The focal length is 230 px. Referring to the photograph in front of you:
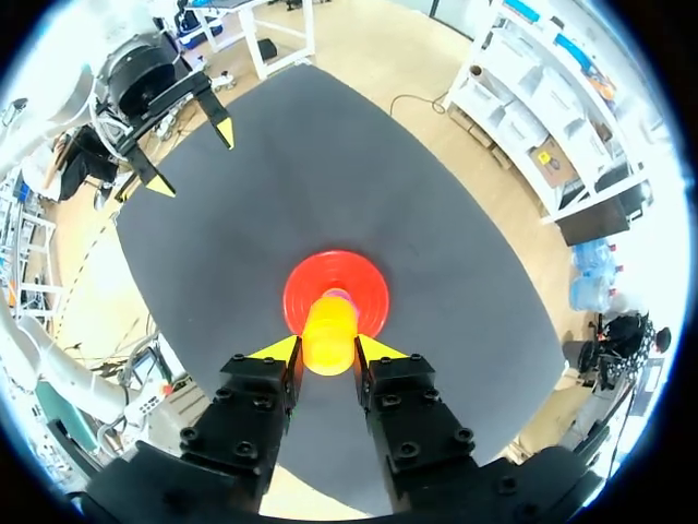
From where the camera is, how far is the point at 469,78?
87.3cm

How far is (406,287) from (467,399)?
0.915ft

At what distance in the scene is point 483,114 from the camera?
0.987 m

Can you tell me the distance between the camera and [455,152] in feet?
3.769

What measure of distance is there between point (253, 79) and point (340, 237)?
1.822m

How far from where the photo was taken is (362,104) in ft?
1.430

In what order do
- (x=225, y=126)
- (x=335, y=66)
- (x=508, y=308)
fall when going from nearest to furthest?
(x=225, y=126), (x=508, y=308), (x=335, y=66)

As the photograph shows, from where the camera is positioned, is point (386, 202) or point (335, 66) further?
point (335, 66)

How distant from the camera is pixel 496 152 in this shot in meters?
1.080

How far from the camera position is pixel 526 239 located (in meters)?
1.058

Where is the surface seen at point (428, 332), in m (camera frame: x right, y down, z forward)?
(0.161, 0.135, 0.367)

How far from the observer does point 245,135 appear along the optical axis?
42.5 centimetres

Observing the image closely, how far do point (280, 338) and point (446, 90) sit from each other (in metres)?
1.857

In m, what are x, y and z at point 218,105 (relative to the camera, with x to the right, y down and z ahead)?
(-0.136, -0.174, 0.201)

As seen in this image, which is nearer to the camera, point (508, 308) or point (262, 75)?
point (508, 308)

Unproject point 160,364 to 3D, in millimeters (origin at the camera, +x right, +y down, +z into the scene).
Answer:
(-784, 487, 723)

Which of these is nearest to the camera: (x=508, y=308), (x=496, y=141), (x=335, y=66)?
(x=508, y=308)

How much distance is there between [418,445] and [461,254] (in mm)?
405

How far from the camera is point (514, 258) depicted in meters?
0.383

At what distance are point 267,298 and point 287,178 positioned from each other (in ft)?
0.725

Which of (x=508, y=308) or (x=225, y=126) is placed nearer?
(x=225, y=126)

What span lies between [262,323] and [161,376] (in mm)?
837

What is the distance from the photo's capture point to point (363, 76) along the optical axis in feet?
4.158
